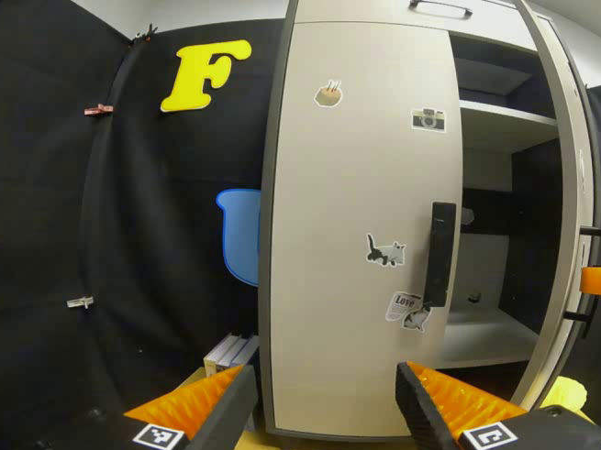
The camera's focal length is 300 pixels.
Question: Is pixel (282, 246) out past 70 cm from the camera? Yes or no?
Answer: no

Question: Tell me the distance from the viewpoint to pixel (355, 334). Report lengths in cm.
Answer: 37.3

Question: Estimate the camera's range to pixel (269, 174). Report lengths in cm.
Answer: 37.6

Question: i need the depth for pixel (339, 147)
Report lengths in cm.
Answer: 36.1

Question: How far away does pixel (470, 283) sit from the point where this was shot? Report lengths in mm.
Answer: 587

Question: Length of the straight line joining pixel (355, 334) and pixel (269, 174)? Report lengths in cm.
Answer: 27.2

